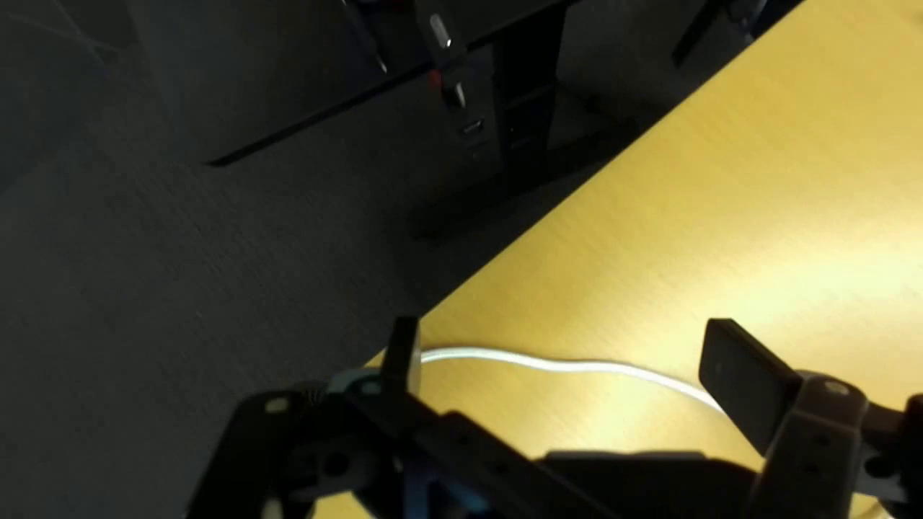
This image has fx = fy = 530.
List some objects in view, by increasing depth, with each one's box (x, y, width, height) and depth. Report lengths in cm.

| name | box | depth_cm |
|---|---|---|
| white cable | [421, 346, 302, 68] | 31.2 |
| black desk | [129, 0, 434, 164] | 34.8 |

